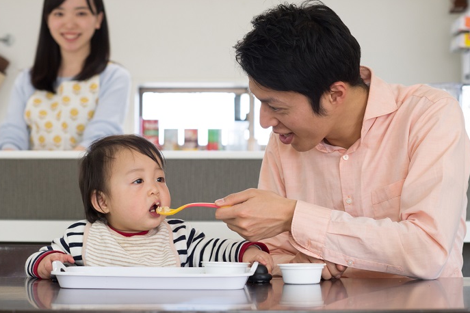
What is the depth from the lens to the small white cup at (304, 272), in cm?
116.3
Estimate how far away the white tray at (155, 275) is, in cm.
106.9
